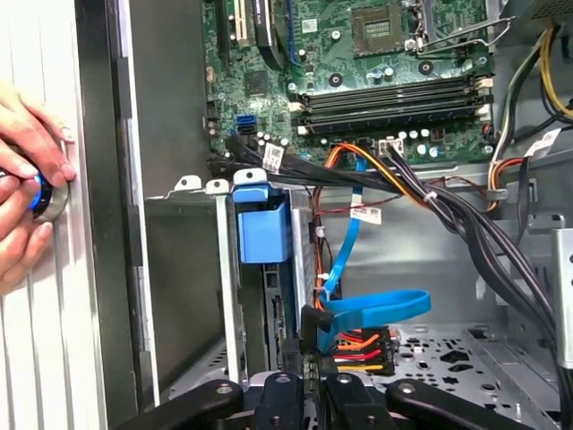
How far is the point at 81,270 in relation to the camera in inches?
15.29

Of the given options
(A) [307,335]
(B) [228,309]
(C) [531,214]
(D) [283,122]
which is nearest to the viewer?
(A) [307,335]

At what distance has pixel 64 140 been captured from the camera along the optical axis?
0.38m

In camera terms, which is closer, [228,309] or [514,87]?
[228,309]

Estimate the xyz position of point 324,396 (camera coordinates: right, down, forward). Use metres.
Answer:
(0.013, 0.057, 0.114)

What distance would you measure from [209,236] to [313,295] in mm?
130

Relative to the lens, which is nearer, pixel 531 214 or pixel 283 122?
pixel 531 214

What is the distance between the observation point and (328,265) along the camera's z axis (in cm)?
30.8

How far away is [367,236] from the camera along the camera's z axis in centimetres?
32.9

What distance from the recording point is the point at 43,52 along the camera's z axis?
39.3 centimetres

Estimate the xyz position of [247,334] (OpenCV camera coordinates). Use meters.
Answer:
(-0.020, 0.062, 0.191)

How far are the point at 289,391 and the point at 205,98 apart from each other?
0.29 metres

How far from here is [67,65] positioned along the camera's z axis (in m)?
0.39

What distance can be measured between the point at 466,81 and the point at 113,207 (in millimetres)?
278

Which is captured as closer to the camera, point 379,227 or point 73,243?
point 379,227

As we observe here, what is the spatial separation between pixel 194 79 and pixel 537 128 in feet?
0.95

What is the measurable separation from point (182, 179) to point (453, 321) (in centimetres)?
26.7

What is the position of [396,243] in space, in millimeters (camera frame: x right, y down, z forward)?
(102, 22, 325)

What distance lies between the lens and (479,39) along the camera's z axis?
275mm

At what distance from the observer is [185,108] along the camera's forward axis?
0.28 m

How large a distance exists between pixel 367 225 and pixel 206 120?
0.18 meters

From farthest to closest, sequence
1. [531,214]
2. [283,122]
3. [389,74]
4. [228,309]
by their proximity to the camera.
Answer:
[283,122], [389,74], [531,214], [228,309]

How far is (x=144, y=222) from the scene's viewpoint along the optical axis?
0.18 meters
